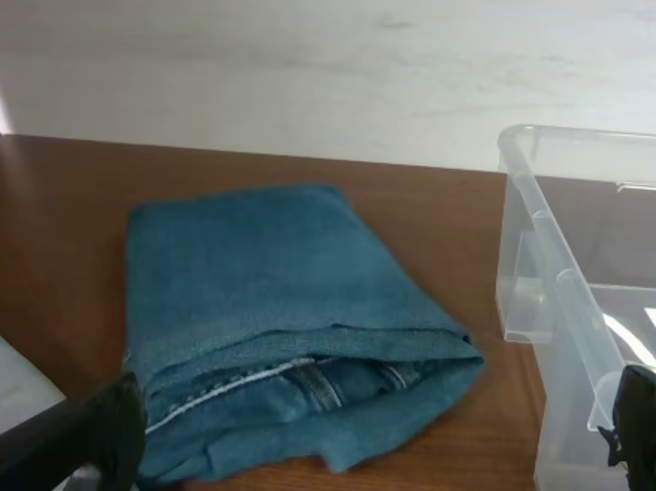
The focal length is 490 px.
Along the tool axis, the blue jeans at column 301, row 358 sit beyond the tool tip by 5 inches.
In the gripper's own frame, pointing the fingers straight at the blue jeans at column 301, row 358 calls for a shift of 2 inches left and 4 inches down.
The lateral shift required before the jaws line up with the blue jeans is 2 inches left.
